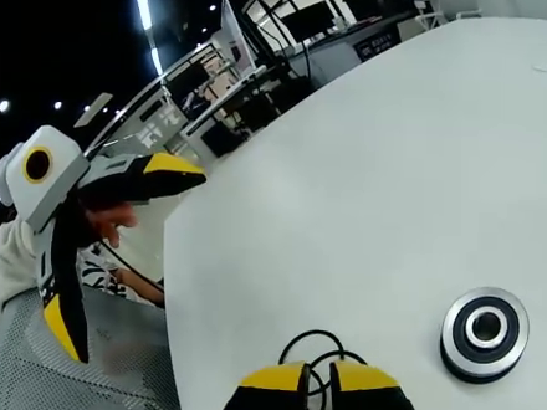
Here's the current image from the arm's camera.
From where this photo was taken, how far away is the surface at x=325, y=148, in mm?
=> Roughly 320 mm.
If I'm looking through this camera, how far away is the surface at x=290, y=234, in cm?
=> Roughly 23.2 cm from the viewpoint.
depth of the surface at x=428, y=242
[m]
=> That's 0.140 m.
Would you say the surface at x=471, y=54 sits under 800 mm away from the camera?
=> yes
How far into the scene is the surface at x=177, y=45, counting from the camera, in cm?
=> Estimated at 441.3 cm.
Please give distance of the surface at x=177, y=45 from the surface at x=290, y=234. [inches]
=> They're about 225.5 in apart.
